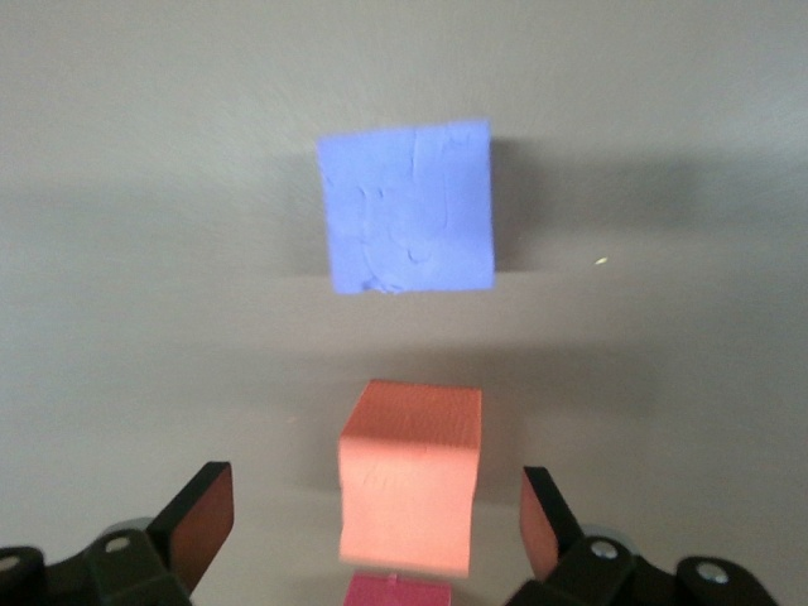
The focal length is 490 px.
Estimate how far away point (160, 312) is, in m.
0.273
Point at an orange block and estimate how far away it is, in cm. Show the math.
Location: (410, 485)
Edges: (399, 568), (415, 384)
Span in the image = √((415 - 399)² + (568 - 384)²) = 185 px
Real span ≈ 8.6 cm
Depth = focal length · real span / span in the image = 490 · 8.6 / 185 = 22.8 cm
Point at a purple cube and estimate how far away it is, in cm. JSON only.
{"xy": [407, 208], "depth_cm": 18.0}
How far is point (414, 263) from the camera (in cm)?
18.5
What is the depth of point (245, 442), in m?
0.288
